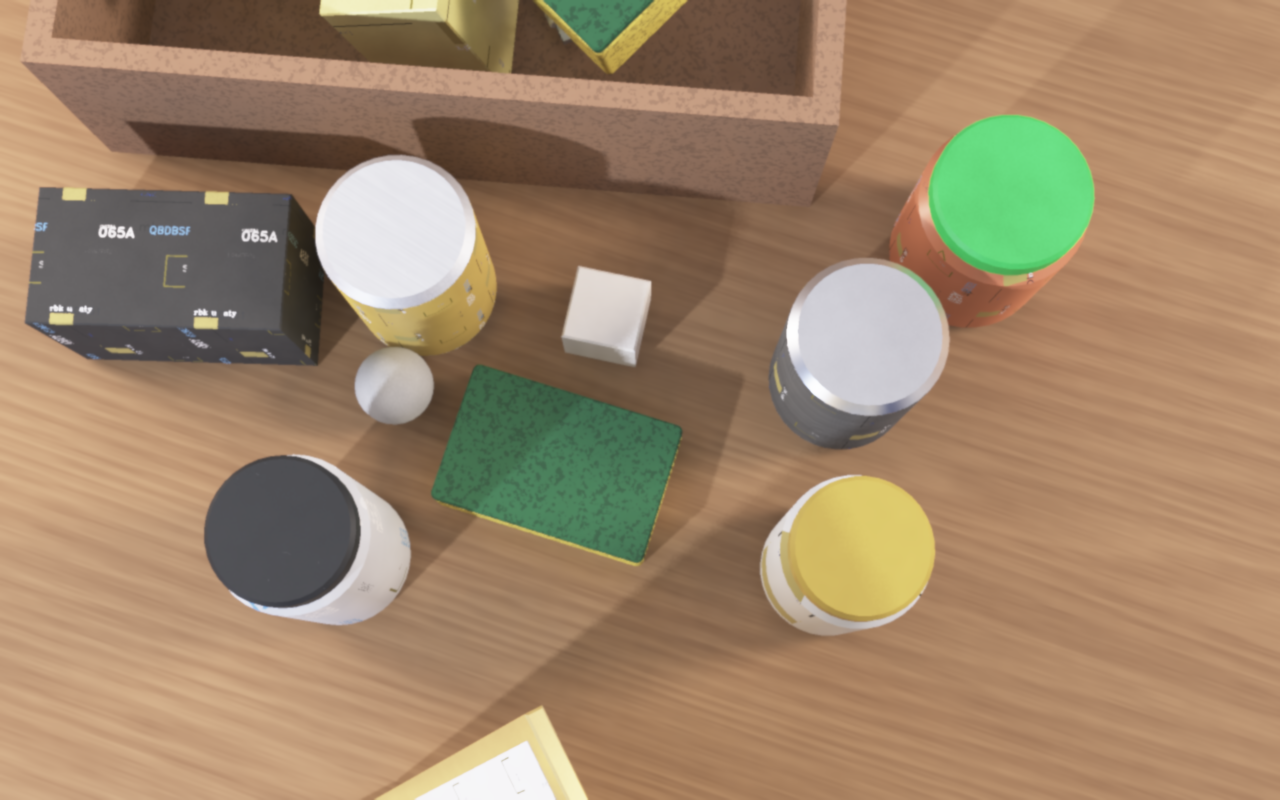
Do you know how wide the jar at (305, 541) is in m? Approx. 0.069 m
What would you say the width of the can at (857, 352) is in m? Approx. 0.071 m
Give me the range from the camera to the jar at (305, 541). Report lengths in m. Approx. 0.624 m
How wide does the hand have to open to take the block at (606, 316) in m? Approx. 0.039 m
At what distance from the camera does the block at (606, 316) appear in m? Approx. 0.746 m
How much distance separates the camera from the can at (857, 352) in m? Approx. 0.669 m
